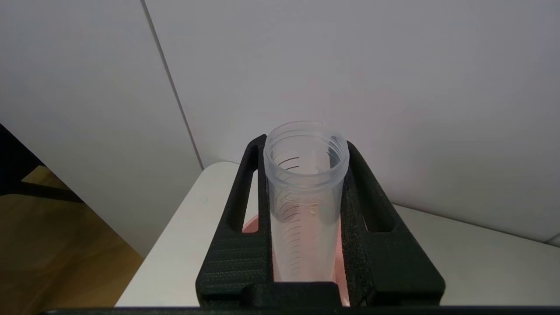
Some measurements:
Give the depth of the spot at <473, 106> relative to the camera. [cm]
21.0 cm from the camera.
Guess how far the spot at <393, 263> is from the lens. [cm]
Estimated at 6.8 cm.
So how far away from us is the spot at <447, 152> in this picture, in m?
Estimated at 0.250 m.
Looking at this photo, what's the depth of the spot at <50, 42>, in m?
0.291 m.
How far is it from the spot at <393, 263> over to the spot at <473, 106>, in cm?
I'd say 19.6 cm.
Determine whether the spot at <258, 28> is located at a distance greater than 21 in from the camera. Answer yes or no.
no
